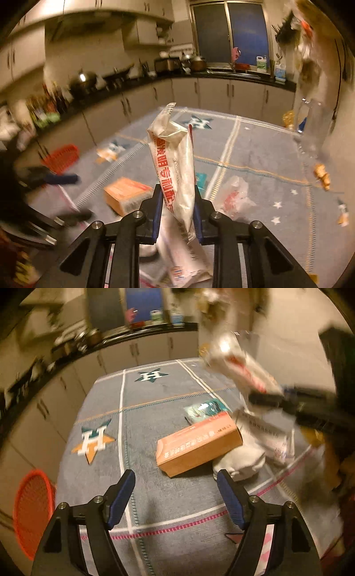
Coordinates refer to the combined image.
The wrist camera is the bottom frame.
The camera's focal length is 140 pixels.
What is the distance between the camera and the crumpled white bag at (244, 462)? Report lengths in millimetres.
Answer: 130 millimetres
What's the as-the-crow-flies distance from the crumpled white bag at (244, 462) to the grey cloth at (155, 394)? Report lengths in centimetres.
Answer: 25.8 centimetres
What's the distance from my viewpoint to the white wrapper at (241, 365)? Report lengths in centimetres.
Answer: 13.1 centimetres
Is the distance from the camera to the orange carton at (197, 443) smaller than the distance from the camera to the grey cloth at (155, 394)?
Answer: yes
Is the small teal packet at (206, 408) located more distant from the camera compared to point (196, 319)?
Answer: no
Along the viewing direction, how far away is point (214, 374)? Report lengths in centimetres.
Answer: 38.2 centimetres
